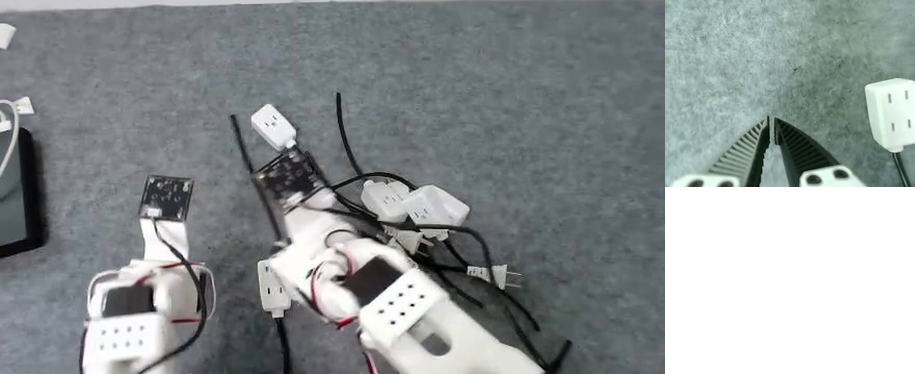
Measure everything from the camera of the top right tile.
For my depth test, please say which of pixel x=675, y=73 and the white outlet socket @ x=891, y=113 is the farther object.
(A) pixel x=675, y=73 (B) the white outlet socket @ x=891, y=113

A

Along the viewing direction, how far away is pixel x=795, y=118?
(A) 0.15 m (B) 0.25 m

A

What's the 3D distance the white outlet socket @ x=891, y=113 to pixel x=698, y=66?
(A) 0.07 m (B) 0.11 m (C) 0.05 m (D) 0.16 m

D

How far does pixel x=723, y=134 lie from the point of view of this shot?
(A) 0.15 m (B) 0.03 m (C) 0.05 m (D) 0.08 m

A

Less than 0.065 m between the lens and pixel x=801, y=37?
(A) No (B) Yes

A

what depth is pixel x=858, y=175 at
(A) 0.15 m (B) 0.29 m

A

